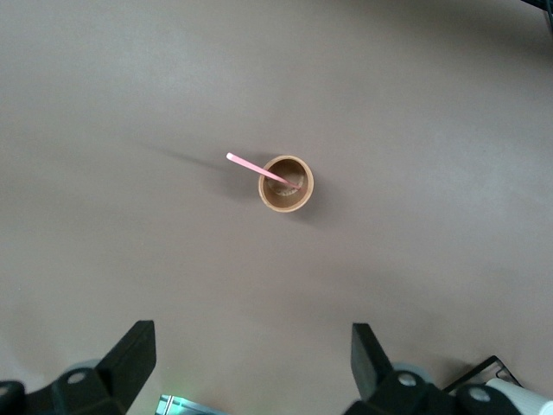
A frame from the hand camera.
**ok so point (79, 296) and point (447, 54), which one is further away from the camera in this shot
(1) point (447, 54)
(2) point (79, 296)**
2

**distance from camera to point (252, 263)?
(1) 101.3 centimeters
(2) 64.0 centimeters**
2

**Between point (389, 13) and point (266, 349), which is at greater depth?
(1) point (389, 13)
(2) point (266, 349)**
2

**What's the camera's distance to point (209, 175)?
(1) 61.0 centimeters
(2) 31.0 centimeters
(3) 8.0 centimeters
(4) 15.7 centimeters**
1

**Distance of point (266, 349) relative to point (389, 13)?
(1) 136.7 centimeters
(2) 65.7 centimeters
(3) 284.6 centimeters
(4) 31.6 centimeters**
2

